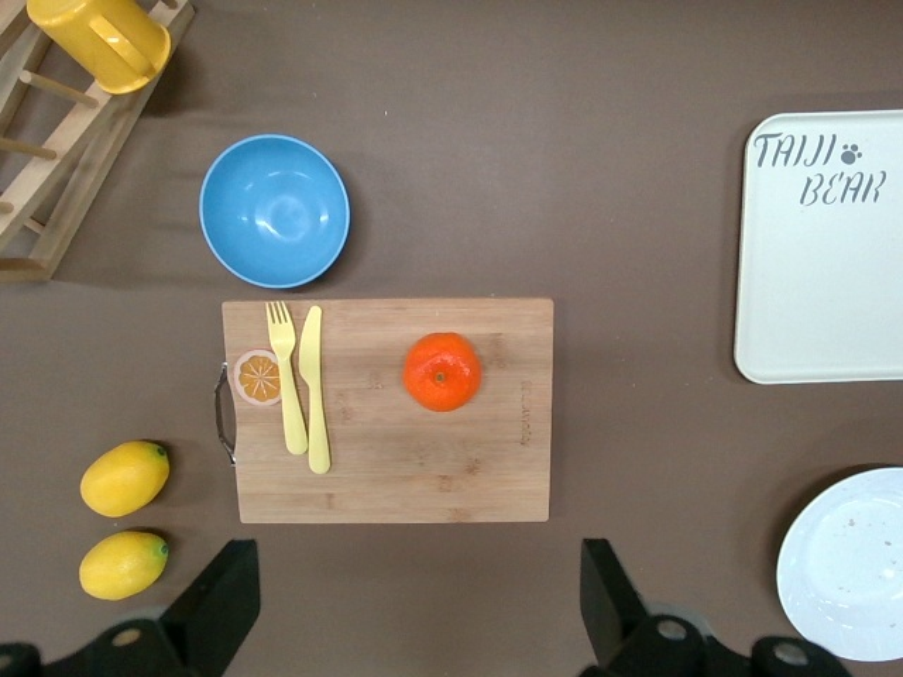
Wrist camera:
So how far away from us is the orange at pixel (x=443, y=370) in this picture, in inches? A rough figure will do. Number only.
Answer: 19
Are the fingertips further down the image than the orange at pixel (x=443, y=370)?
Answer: yes
